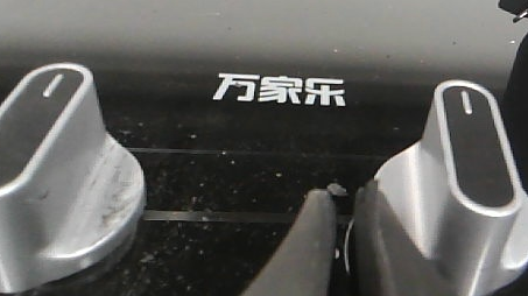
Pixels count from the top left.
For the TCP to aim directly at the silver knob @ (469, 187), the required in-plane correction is 3 cm right and 1 cm up.
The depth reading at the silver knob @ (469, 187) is 12 cm.
